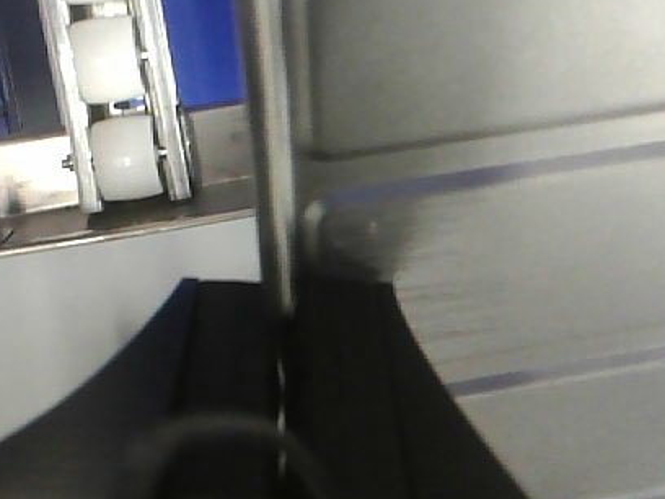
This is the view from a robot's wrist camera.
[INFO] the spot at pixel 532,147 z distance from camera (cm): 12
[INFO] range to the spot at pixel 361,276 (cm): 12
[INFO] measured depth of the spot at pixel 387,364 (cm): 10
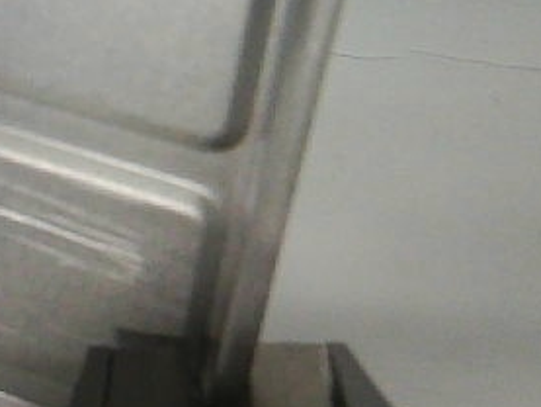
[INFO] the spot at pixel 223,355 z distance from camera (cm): 11
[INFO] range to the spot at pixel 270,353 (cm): 11
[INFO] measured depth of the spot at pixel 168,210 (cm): 11
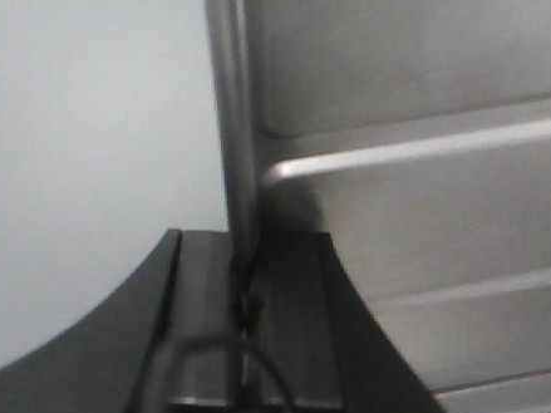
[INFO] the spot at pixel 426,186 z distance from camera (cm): 12
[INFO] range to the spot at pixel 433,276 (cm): 14
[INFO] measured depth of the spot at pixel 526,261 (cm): 14
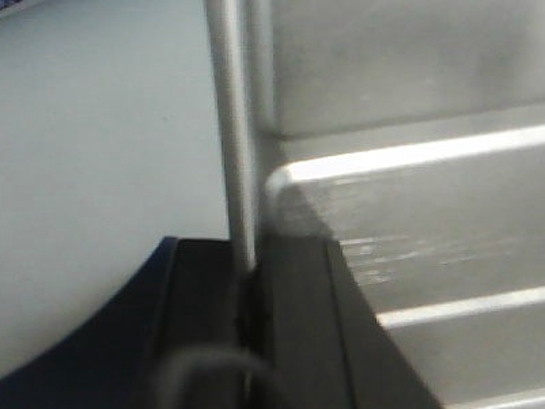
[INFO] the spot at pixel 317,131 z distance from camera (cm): 12
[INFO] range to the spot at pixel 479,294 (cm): 14
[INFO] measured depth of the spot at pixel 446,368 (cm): 16
